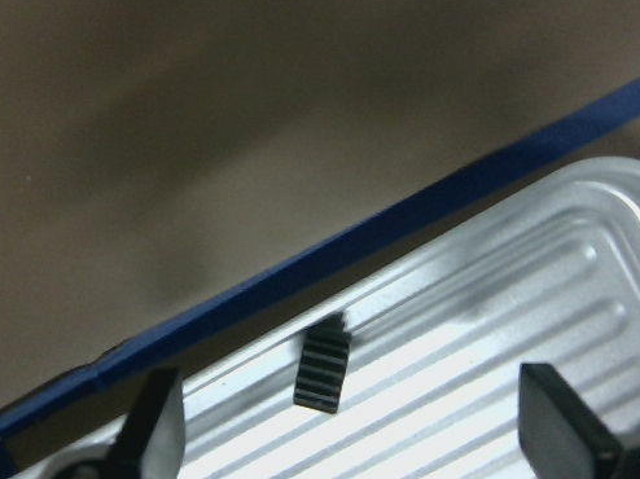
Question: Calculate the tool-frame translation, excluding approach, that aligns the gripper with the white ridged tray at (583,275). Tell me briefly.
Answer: Go 68 millimeters right and 26 millimeters up.

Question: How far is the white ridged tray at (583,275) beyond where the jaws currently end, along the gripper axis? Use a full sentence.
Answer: Counting only the direction the gripper points, the white ridged tray is ahead of the jaw tips by 14 millimeters.

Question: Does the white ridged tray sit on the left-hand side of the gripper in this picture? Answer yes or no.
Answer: no

